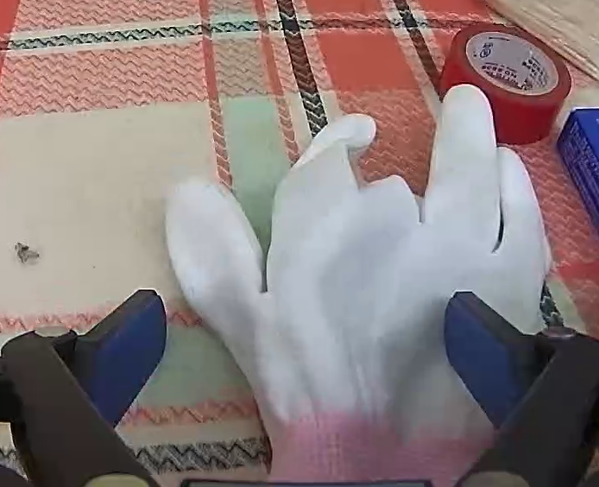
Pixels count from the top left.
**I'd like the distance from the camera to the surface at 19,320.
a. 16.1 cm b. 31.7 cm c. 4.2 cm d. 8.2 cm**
a

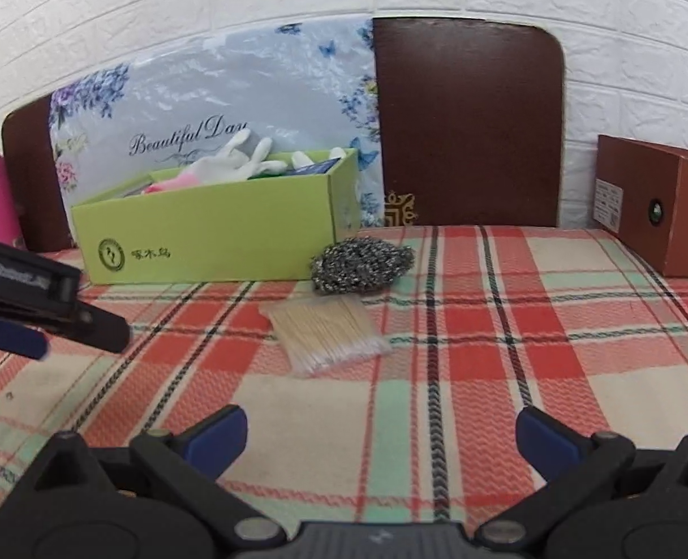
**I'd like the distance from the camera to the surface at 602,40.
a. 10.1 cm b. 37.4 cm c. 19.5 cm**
b

